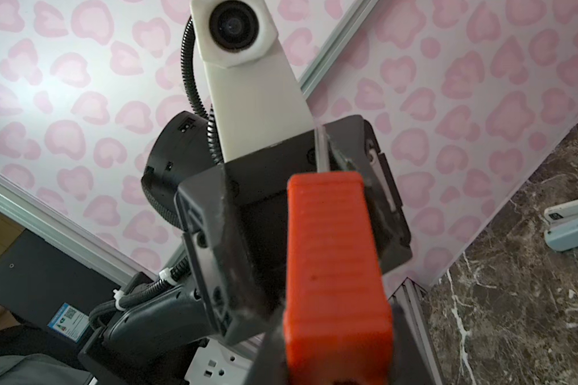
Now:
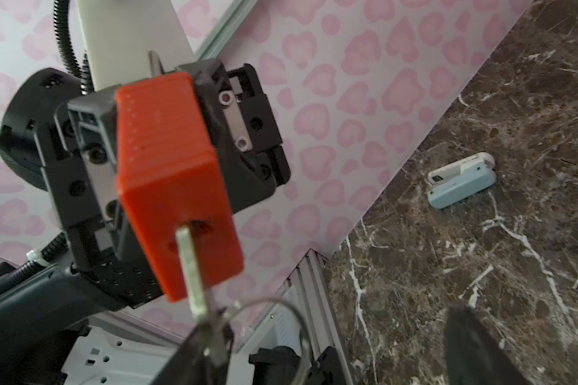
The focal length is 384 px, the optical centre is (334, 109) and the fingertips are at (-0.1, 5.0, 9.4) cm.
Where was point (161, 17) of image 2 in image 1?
[279, 80]
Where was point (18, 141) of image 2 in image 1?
[158, 179]
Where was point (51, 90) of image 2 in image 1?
[186, 134]
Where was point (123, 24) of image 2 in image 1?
[247, 90]
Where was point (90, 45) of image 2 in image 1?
[218, 111]
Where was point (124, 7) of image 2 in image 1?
[248, 74]
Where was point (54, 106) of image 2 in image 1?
[189, 152]
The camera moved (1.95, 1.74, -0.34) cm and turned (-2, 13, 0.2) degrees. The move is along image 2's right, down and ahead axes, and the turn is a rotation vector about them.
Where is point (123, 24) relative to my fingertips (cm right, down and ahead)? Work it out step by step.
In image 1: (247, 90)
Lens distortion: small, but non-square pixels can throw off triangulation
Estimated depth ≈ 18.2 cm
Right of the camera ≈ -10.0 cm
Down from the camera ≈ -3.8 cm
From the fingertips = (right, down, depth) - fingertips = (-10.0, -3.8, 18.2) - (-0.1, 5.0, 9.4) = (-9.9, -8.8, 8.8) cm
Between the fingers? no
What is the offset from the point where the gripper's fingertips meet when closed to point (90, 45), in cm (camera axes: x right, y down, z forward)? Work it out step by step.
In image 1: (218, 111)
Lens distortion: small, but non-square pixels can throw off triangulation
Estimated depth ≈ 17.9 cm
Right of the camera ≈ -11.4 cm
Down from the camera ≈ -2.8 cm
From the fingertips = (right, down, depth) - fingertips = (-11.4, -2.8, 17.9) - (-0.1, 5.0, 9.4) = (-11.3, -7.8, 8.5) cm
Between the fingers? no
